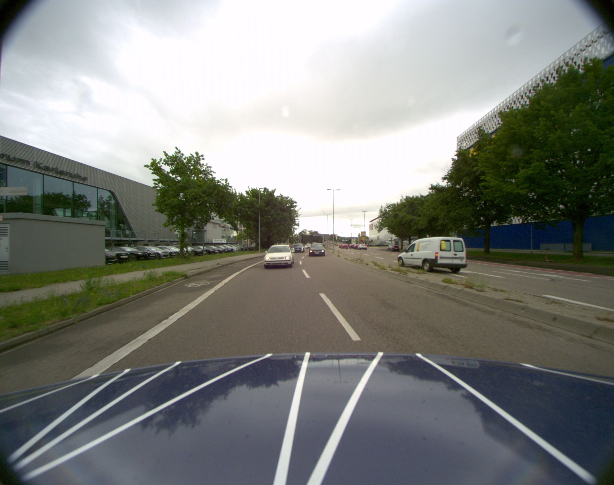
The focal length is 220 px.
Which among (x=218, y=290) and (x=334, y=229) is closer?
(x=218, y=290)

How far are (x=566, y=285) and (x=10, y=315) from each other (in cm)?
1748

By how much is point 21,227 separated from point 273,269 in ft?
37.7

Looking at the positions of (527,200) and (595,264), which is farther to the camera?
(527,200)

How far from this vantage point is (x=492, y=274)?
11.7 meters

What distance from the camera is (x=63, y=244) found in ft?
36.2

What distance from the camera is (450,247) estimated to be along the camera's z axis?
9254 mm

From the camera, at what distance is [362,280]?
888cm

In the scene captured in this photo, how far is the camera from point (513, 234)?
40352 millimetres

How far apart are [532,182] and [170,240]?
48.8m

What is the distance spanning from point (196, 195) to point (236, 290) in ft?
36.1

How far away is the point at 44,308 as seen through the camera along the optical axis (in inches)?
211

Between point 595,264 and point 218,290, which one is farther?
point 595,264

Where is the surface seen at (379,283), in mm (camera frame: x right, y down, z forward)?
(2689, 1461, 8094)

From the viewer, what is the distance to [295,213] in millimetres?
47396

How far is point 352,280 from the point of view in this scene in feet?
29.4

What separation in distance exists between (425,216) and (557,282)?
32016mm

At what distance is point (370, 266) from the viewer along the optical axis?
492 inches

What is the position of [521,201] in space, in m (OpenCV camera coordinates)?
(21.94, -4.50, 22.15)

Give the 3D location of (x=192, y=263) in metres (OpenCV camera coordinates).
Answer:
(-8.68, 1.41, 16.26)

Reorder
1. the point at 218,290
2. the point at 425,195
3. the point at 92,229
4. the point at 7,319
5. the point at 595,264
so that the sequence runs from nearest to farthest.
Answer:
the point at 7,319 < the point at 218,290 < the point at 92,229 < the point at 595,264 < the point at 425,195

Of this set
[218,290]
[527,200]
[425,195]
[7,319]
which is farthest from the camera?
[425,195]

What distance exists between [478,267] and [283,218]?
1199 inches
